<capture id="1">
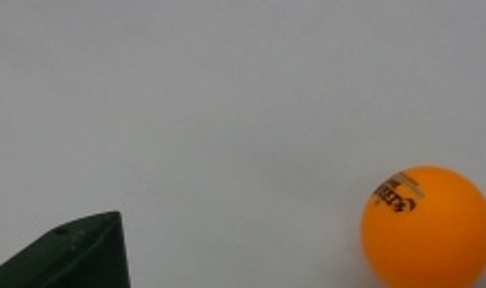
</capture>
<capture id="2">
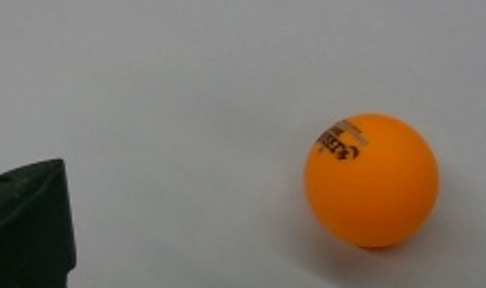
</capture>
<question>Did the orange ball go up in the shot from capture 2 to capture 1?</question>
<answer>No</answer>
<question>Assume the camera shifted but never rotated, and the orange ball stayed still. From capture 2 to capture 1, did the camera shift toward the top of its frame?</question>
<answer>Yes</answer>
